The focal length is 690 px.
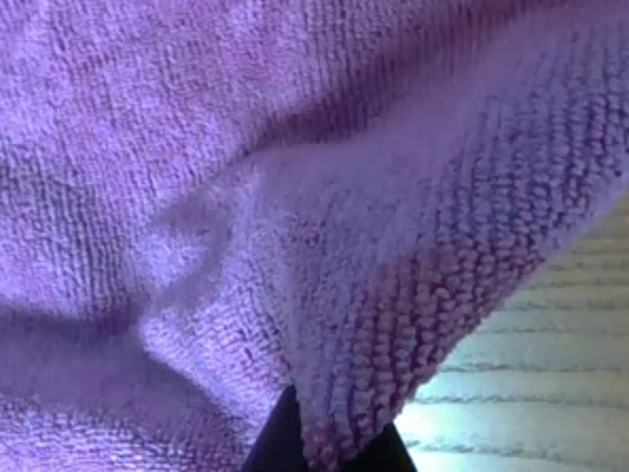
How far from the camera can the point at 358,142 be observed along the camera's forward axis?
13.5cm

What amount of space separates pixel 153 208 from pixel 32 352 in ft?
0.168

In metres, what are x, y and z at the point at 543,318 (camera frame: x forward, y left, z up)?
(0.160, -0.053, -0.019)

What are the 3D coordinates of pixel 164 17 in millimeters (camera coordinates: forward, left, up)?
(146, 33, 47)

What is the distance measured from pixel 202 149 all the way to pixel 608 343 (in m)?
0.103

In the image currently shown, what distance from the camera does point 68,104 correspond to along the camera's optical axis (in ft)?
0.510

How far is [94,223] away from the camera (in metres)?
0.162

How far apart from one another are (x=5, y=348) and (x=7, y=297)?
0.013m

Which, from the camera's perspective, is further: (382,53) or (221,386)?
(221,386)

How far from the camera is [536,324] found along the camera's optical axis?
16.1cm

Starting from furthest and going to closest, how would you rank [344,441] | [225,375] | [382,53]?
[225,375] → [382,53] → [344,441]

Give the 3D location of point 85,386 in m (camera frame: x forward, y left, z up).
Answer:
(0.172, 0.056, -0.037)

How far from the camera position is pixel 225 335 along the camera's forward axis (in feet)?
0.499

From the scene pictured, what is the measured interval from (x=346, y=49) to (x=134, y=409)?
0.324ft

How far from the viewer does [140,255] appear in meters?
0.162

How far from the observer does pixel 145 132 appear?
15.4cm

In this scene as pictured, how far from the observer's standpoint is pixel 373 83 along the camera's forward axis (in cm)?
13.8

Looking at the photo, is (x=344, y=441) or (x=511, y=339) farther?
(x=511, y=339)

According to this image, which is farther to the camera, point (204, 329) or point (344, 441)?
point (204, 329)

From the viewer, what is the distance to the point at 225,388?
0.529 ft

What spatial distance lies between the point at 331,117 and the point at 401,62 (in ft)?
0.061

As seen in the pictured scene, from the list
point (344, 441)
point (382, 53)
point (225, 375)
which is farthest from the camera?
point (225, 375)

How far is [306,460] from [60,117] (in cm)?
11.2
